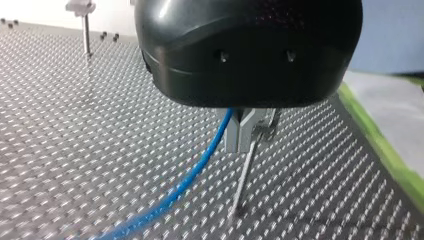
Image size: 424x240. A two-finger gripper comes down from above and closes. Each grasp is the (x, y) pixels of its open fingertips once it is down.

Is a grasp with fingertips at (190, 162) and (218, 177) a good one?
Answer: Yes

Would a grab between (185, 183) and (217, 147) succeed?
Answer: Yes

